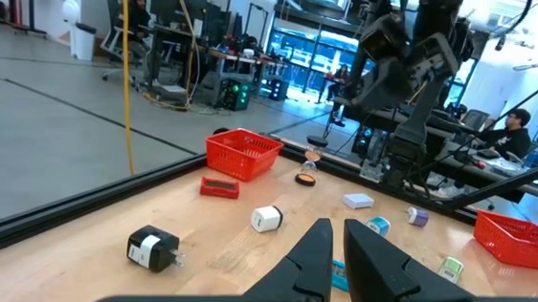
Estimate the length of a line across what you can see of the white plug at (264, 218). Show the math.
Actual size ≈ 4.6 cm
Edges: (250, 222), (282, 215)
Apparent size = √((282 - 250)² + (222 - 215)²) = 33 px
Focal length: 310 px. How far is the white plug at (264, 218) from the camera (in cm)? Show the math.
Distance from the camera = focal length · actual size / apparent size = 310 · 4.6 / 33 = 43.2 cm
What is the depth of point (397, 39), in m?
0.443
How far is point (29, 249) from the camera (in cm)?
29.4
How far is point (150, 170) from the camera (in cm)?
48.4
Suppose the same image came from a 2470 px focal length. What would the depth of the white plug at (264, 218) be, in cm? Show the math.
Distance from the camera = focal length · actual size / apparent size = 2470 · 4.6 / 33 = 344.3 cm
